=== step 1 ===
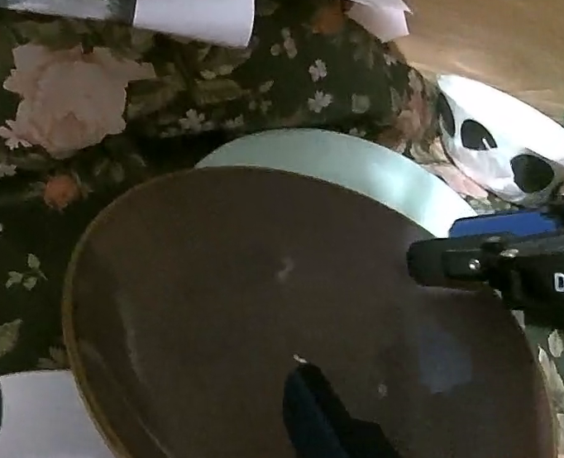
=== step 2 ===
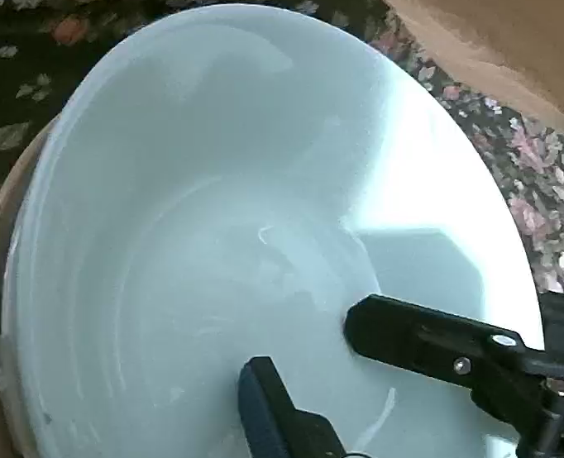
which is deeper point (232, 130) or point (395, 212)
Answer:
point (395, 212)
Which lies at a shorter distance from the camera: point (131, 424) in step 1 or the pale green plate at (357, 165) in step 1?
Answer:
point (131, 424) in step 1
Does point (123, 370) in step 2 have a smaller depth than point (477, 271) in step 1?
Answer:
yes
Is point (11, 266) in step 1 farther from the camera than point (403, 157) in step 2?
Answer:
yes
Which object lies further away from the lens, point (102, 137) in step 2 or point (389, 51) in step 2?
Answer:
point (389, 51) in step 2
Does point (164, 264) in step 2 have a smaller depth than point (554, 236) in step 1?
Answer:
yes
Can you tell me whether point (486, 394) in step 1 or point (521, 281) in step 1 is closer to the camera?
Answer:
point (521, 281) in step 1
